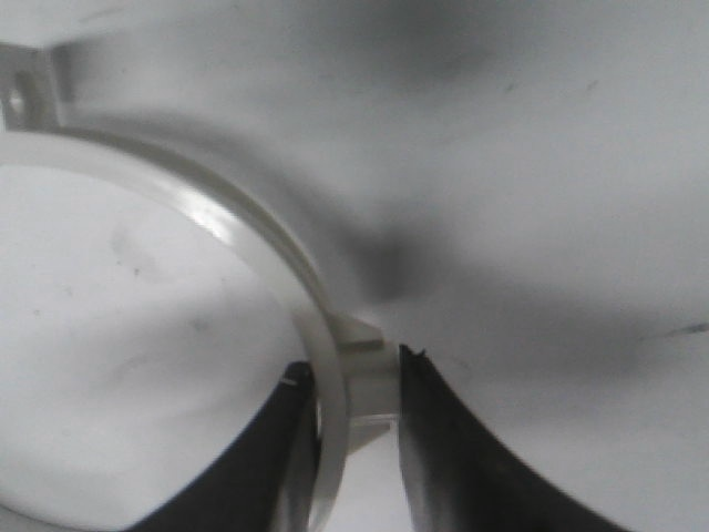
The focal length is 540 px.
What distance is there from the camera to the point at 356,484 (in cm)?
16.0

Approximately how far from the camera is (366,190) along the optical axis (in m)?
0.136

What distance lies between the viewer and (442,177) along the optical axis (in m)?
0.136

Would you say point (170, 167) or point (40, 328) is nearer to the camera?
point (170, 167)

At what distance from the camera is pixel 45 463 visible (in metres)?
0.152

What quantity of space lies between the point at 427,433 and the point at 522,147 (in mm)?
79

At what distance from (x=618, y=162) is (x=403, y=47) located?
0.061m

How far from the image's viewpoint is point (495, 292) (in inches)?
5.72

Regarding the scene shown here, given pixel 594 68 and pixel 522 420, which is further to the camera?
pixel 522 420

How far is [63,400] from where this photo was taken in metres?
0.148

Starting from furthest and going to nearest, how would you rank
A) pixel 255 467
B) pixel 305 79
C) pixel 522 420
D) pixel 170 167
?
pixel 522 420 > pixel 305 79 > pixel 170 167 > pixel 255 467

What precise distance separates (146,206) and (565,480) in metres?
0.141

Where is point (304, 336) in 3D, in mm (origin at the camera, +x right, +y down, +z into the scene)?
(-9, 17, 108)

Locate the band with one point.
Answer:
(227, 228)

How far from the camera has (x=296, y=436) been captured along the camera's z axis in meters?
0.084

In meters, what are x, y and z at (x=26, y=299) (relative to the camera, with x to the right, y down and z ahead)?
(-0.082, 0.012, 0.139)

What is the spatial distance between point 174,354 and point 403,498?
3.13 inches

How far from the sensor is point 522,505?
65mm
